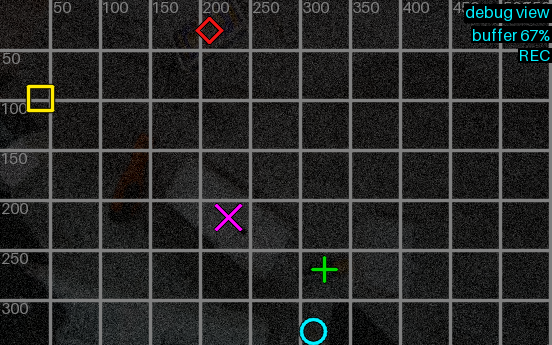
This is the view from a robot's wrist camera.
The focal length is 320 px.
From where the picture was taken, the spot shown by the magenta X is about 30.0 cm away.
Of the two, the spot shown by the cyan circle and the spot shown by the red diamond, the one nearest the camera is the spot shown by the cyan circle.
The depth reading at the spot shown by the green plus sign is 28.3 cm.
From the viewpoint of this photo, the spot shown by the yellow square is 46.0 cm away.
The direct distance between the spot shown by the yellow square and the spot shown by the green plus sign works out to 50.4 cm.
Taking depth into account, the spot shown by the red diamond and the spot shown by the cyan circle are 30.0 cm apart.
